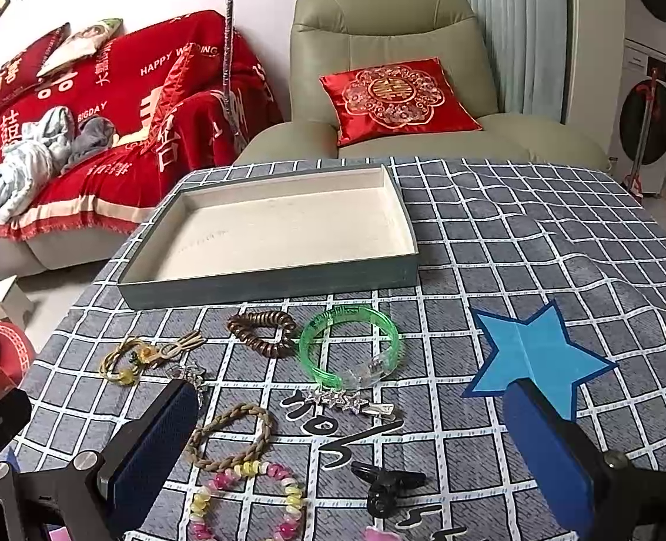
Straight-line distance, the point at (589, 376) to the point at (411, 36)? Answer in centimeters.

Just about 132.5 centimeters.

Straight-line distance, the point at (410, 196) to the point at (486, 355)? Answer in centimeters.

Just about 26.1 centimeters.

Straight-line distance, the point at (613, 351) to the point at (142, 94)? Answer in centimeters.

Just about 180.5 centimeters.

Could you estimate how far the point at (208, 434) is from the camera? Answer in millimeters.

221 millimeters from the camera.

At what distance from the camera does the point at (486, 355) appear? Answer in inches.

Approximately 9.8 inches.

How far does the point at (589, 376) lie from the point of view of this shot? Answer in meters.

I'd estimate 0.217 meters.

